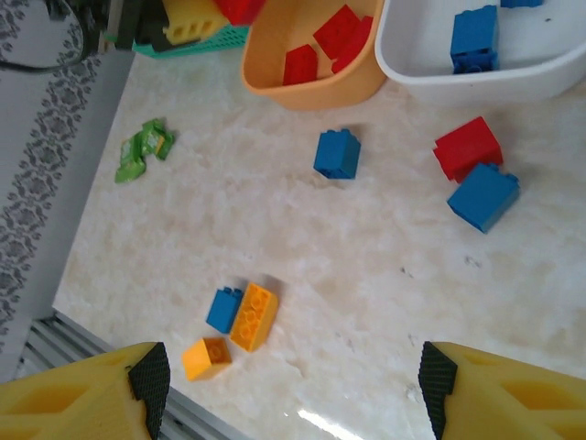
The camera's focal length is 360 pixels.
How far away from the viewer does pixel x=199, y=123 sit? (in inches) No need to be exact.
About 21 in from the camera.

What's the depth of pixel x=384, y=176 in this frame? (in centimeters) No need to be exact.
35 cm.

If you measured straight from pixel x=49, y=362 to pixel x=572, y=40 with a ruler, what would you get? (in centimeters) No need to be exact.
The distance is about 81 cm.

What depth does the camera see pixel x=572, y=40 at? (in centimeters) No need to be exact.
About 28 cm.

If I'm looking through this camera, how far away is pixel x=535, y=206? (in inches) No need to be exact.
It's roughly 11 in from the lens.

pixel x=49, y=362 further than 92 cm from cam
no

